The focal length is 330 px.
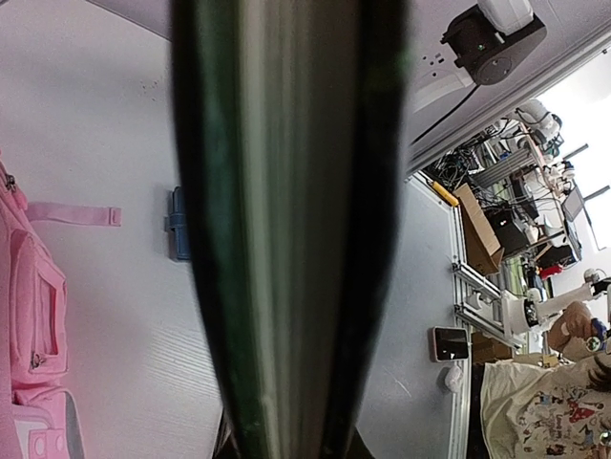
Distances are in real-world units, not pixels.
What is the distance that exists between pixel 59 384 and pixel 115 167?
30.0 cm

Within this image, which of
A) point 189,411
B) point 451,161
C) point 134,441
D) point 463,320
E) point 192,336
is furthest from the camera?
point 451,161

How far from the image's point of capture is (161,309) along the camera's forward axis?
378 mm

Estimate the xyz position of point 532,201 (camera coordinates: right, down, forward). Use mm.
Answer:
(2342, -221, 2662)

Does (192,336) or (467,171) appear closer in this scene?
(192,336)

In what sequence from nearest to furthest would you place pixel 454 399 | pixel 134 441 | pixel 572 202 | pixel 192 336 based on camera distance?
pixel 134 441
pixel 192 336
pixel 454 399
pixel 572 202

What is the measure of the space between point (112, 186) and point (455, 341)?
2.487ft

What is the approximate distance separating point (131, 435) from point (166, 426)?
0.046m

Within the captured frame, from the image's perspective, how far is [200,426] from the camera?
0.339 m

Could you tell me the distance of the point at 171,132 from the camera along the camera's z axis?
0.489 meters

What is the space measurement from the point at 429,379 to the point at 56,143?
787 millimetres

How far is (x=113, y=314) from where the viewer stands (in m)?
0.340

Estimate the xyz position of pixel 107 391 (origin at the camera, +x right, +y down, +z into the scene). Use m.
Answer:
(-0.220, 0.194, 0.298)

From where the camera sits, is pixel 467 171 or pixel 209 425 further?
pixel 467 171

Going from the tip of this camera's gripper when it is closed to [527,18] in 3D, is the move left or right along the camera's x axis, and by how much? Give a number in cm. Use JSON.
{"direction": "right", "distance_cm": 27.8}

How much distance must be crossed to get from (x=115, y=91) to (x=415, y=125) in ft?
2.035

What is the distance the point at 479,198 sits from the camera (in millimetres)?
2680

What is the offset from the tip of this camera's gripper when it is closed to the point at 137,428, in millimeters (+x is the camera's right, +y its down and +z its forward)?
(-187, 188, 204)

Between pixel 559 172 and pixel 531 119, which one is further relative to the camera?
pixel 559 172

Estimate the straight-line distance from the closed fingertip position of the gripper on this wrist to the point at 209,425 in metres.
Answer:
0.341

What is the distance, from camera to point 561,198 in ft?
6.604

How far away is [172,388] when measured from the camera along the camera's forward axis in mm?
343

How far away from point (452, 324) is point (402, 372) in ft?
0.760

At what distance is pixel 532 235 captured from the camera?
2375 millimetres

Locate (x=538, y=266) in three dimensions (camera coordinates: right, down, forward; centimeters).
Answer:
(335.3, 59.3, 363.7)

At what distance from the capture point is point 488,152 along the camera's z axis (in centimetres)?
280.1

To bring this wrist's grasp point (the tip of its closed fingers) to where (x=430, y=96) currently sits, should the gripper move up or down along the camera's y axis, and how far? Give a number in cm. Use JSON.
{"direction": "up", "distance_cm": 23.0}
